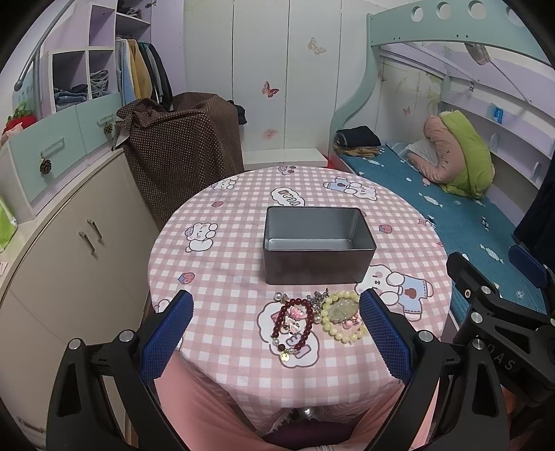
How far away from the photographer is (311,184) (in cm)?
52.6

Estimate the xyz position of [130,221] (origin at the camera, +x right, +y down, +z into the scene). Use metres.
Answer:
(-0.724, -0.056, 0.866)

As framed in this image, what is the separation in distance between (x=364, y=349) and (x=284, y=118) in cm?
167.5

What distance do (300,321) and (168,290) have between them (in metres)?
0.196

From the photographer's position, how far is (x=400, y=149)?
5.143 ft

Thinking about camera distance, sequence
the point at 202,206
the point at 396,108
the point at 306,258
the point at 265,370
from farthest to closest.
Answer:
the point at 396,108
the point at 202,206
the point at 306,258
the point at 265,370

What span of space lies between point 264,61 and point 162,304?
165.0 centimetres

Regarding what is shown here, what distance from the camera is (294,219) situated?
339 mm

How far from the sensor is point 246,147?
1.639 m

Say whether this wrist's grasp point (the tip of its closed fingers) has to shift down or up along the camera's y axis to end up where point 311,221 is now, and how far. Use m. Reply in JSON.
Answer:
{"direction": "up", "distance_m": 0.053}

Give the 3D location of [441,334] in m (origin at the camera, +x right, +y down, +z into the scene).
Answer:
(0.228, 0.143, 0.212)

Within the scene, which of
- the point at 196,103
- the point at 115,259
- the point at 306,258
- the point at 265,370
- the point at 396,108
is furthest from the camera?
the point at 396,108

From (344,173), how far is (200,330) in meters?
0.532

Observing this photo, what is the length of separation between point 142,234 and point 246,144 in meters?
1.074

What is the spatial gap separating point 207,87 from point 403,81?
1.646m

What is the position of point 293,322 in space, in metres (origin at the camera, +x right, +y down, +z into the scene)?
(0.018, 0.112, 0.249)

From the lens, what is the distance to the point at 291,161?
4.829 feet

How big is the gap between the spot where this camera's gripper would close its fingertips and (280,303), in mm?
157

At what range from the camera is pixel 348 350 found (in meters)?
0.218

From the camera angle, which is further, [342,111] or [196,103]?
[342,111]

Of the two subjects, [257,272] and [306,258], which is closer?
[306,258]

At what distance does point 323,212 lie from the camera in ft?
1.079

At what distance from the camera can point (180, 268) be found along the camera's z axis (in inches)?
12.52

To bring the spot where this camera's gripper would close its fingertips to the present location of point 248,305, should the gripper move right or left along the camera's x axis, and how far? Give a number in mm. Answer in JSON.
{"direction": "left", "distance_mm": 40}

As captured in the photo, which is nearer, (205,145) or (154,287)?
(154,287)

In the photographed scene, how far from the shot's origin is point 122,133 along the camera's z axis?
2.437 ft

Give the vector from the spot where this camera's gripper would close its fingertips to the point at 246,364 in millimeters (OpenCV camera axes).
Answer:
(-37, 114, 79)
